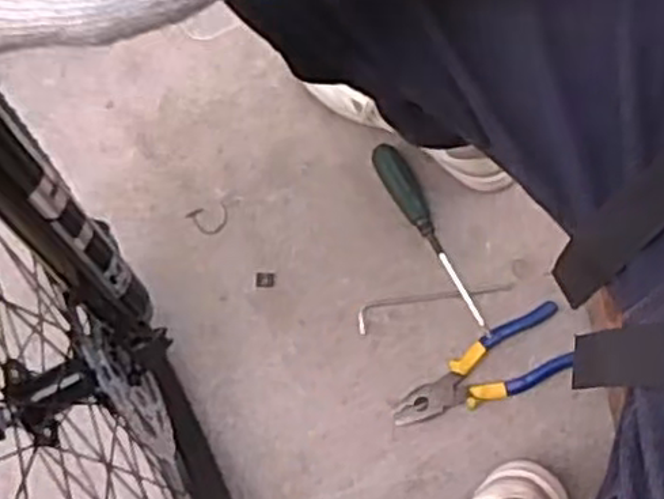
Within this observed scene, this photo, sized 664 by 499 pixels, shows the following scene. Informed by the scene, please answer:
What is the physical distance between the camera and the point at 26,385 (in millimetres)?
629

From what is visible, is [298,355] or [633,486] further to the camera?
[298,355]

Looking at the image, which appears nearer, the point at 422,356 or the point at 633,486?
the point at 633,486

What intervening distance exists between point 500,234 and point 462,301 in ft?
0.264

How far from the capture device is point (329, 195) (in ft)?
3.093

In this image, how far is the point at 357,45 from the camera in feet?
1.612

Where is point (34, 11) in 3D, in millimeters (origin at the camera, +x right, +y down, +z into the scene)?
(-100, -81, 311)

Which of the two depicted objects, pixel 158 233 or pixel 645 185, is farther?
pixel 158 233

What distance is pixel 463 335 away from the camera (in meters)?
0.882

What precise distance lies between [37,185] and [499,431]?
53.2 centimetres

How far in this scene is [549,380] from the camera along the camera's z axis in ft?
2.801

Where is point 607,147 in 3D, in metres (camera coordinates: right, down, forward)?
(0.149, -0.055, 0.458)

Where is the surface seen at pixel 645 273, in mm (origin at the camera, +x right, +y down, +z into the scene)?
(172, 14, 464)

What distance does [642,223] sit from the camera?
459 millimetres

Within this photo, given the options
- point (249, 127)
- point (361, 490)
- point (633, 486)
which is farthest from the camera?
point (249, 127)

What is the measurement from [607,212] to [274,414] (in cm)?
51.3

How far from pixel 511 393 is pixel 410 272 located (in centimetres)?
16.2

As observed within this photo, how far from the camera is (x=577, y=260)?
0.501 m

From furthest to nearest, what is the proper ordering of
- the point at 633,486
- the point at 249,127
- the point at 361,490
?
the point at 249,127, the point at 361,490, the point at 633,486

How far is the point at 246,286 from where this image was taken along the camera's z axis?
94.2cm

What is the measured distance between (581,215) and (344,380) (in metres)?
0.463

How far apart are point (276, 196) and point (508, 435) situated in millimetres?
349

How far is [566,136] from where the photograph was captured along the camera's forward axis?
1.528ft
